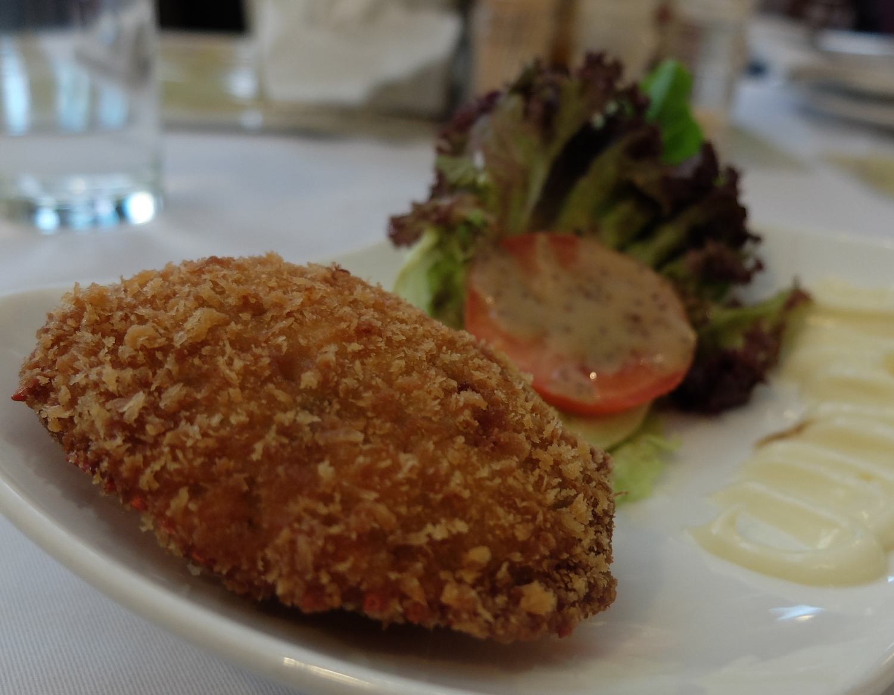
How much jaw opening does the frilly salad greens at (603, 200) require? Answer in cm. 10.6cm
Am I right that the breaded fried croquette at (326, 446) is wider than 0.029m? Yes
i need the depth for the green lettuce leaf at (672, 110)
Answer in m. 0.331m
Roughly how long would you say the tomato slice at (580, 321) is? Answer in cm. 5.9cm
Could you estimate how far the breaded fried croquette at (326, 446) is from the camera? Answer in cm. 20.1cm
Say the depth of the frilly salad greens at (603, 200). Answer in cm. 31.4cm
